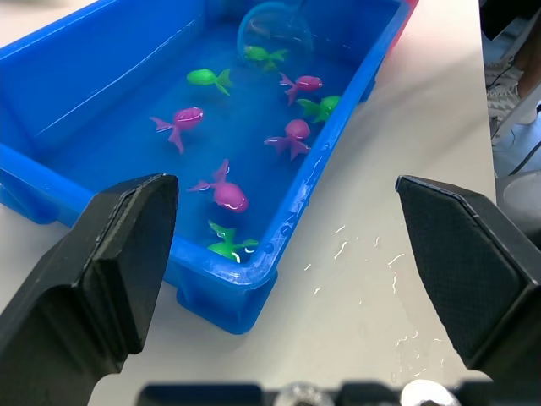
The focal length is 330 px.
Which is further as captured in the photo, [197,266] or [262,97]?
[262,97]

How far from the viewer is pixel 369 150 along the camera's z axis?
0.952 ft

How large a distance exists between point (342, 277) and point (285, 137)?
11.6 centimetres

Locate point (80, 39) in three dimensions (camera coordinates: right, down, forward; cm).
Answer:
(-12.2, -10.4, 21.3)

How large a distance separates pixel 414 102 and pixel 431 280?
0.311m

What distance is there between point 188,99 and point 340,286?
0.628 ft

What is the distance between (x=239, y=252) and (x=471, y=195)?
14.9 centimetres

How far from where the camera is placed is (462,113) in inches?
13.50

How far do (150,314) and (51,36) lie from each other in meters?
0.202

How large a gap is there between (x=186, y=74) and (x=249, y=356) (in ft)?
0.777

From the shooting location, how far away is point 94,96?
237mm

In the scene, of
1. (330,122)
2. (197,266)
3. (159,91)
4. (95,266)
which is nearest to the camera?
(95,266)

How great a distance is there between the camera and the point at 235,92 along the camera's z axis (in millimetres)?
289

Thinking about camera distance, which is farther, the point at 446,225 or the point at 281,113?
the point at 281,113

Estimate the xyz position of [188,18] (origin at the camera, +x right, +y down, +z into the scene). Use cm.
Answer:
(-7.3, -16.6, 29.9)

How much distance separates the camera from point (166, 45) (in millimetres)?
286

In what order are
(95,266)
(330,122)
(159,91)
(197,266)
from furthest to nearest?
(159,91) → (330,122) → (197,266) → (95,266)

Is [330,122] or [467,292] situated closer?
[467,292]

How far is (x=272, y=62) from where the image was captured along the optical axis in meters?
0.319

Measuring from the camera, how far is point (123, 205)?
68 mm

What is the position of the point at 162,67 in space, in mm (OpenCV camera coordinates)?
(-93, -117, 289)

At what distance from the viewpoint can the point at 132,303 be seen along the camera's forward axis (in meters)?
0.063

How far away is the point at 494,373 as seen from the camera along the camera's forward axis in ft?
0.208
